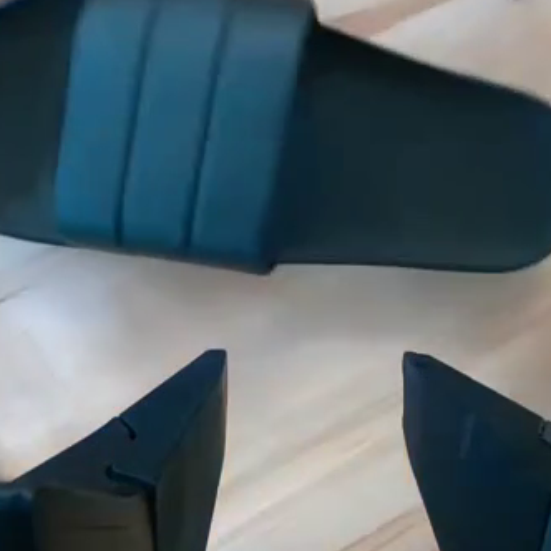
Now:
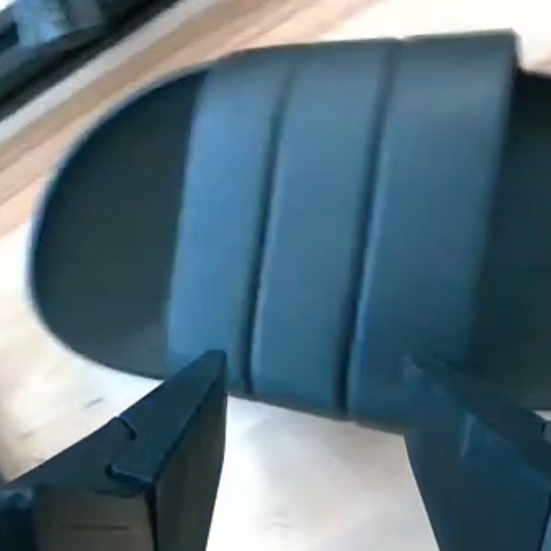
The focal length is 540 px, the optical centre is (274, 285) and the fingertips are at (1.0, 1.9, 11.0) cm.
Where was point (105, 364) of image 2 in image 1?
out of view
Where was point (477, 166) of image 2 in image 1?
[283, 93]
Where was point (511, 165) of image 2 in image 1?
[306, 94]
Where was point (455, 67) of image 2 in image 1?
[272, 21]
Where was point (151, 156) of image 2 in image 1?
[29, 52]
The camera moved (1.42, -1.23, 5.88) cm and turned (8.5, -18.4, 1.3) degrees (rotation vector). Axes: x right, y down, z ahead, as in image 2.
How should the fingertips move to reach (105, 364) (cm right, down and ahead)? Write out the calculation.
Match in image 1: out of view, so can't triangulate
Estimated depth ≈ 16.7 cm
Right of the camera = (x - centre x) · depth / focal length = (105 - 274) · 16.7 / 540 = -5.2 cm
Down from the camera = (y - centre y) · depth / focal length = (364 - 285) · 16.7 / 540 = 2.4 cm
Offset = (right, down, depth) - fingertips = (-5.2, 2.4, 16.7) - (1.0, 1.9, 11.0) = (-6.2, 0.5, 5.7) cm
Between the fingers? no
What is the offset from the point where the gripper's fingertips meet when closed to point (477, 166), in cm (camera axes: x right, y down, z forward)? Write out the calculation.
Match in image 1: (283, 93)
Lens distortion: small, but the point shifts too little to triangulate reliably
Estimated depth ≈ 10.9 cm
Right of the camera = (x - centre x) · depth / focal length = (477 - 274) · 10.9 / 540 = 4.1 cm
Down from the camera = (y - centre y) · depth / focal length = (166 - 285) · 10.9 / 540 = -2.4 cm
Offset = (right, down, depth) - fingertips = (4.1, -2.4, 10.9) - (1.0, 1.9, 11.0) = (3.1, -4.3, -0.1) cm
Between the fingers? no
